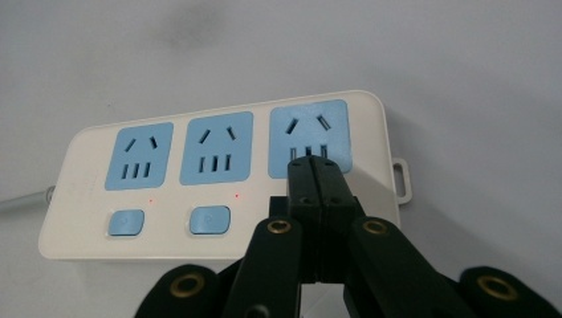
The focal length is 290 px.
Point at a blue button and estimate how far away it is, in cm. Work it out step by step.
Position in the image: (210, 221)
Edge pixels: (210, 207), (210, 233)
Size in pixels = 233 − 207 = 26 px
Physical size ≈ 1.1 cm
Distance from the camera = focal length × physical size / size in pixels = 290 × 1.1 / 26 = 12.3 cm
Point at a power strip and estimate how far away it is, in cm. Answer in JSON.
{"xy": [170, 180], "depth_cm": 13.1}
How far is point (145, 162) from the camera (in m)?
0.14
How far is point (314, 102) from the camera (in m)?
0.13
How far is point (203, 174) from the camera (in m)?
0.13
